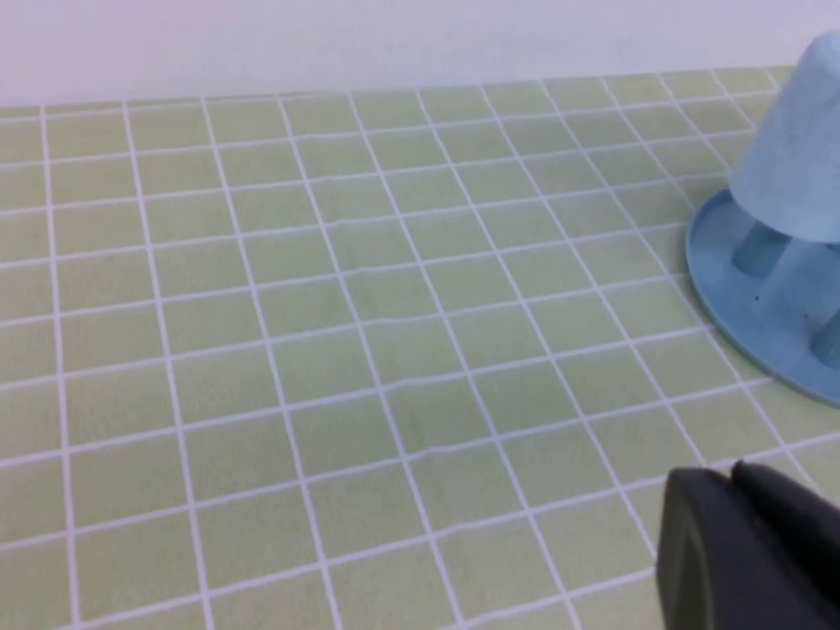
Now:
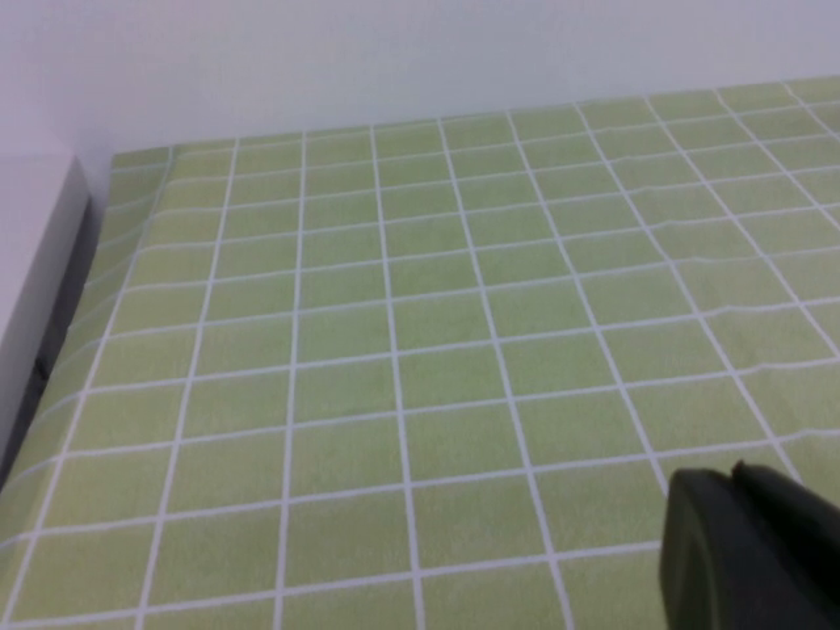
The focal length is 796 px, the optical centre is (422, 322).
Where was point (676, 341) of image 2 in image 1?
[370, 495]
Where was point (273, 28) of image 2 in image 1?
out of view
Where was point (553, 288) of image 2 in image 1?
[258, 426]
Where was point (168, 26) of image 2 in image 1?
out of view
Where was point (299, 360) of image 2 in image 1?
out of view
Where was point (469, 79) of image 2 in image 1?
[174, 125]
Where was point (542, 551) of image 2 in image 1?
out of view
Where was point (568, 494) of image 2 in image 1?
out of view
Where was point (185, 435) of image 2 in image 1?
out of view
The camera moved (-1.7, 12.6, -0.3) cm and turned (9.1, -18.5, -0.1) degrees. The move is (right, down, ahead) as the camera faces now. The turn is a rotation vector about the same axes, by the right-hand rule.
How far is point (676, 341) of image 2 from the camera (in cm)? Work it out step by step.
Same point in image 1: (370, 495)
Lens distortion: small
With the camera's turn undone = (370, 495) rotated by (-9.1, 18.5, 0.1) degrees = (636, 643)
Disparity in y = 643 - 341 = 302 px
Pixels from centre = 643 - 322 = 321 px
Depth = (focal length * move down - pixels from centre * move ahead) / disparity = (796 * 12.6 - 321 * (-0.3)) / 302 = (10029.6 - (-96.3)) / 302 = 10125.9 / 302 = 33.5 cm
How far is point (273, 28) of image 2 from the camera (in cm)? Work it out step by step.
Same point in image 1: out of view, so can't triangulate
Estimated depth ~ 51.0 cm
